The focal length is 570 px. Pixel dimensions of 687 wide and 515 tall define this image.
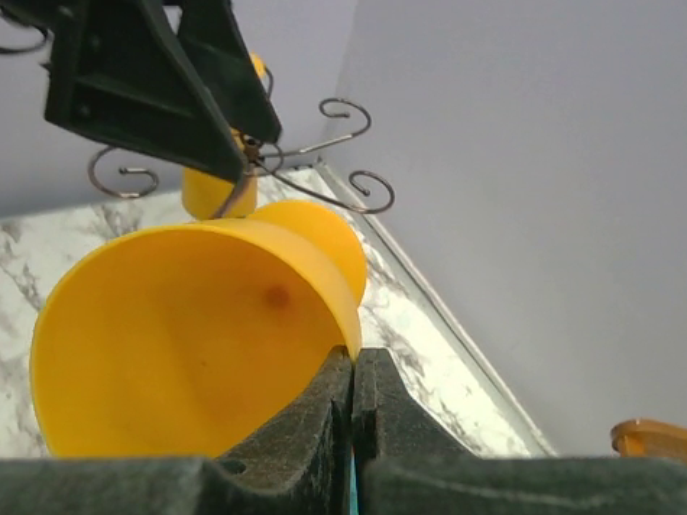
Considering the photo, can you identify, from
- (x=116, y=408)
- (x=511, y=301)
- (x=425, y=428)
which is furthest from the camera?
(x=511, y=301)

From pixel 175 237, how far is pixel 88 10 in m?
0.14

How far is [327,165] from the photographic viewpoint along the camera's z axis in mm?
1066

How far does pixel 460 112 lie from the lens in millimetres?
772

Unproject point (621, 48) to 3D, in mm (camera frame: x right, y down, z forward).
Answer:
(284, -214, 571)

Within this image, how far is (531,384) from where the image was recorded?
77.3cm

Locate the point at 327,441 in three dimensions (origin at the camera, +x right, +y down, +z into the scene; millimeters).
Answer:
(-2, 28, 85)

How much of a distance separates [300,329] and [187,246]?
4.9 cm

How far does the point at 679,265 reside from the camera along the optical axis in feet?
1.85

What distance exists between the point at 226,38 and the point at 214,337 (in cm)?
21.3

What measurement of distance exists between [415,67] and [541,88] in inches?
8.70

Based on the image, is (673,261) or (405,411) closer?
(405,411)

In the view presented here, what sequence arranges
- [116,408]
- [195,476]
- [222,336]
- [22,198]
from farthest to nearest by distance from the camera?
[22,198]
[222,336]
[116,408]
[195,476]

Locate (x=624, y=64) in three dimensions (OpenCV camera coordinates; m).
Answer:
(0.288, -0.198, 0.571)

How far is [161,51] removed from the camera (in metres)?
0.26

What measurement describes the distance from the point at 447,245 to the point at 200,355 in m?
0.70

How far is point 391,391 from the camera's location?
0.11m

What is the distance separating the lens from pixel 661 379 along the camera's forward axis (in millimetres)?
607

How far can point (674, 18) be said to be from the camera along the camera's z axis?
0.52 m

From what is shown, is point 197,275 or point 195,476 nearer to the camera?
point 195,476

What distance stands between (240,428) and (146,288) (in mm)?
55

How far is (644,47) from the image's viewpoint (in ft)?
1.81
